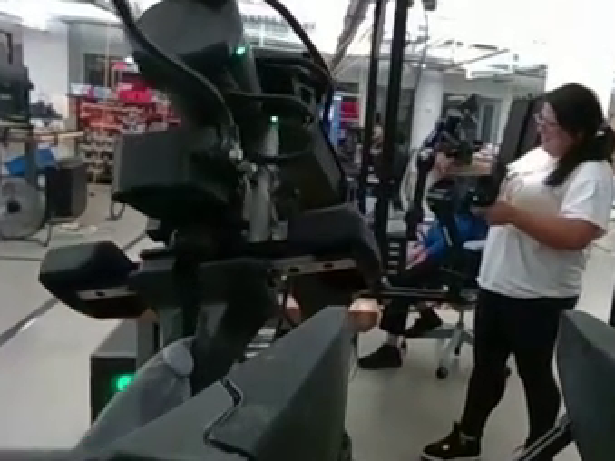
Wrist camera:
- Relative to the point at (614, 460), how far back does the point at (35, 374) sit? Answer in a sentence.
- The extra depth of the point at (35, 374) over the point at (614, 460) is 2.93 metres.
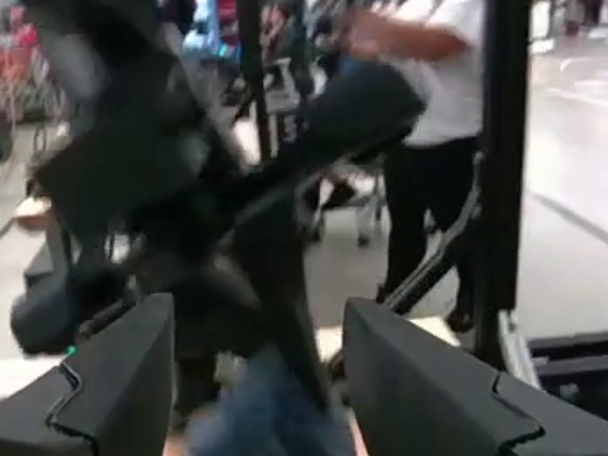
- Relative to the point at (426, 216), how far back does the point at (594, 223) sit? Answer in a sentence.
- The extra depth of the point at (594, 223) over the point at (426, 216) is 0.78 metres.
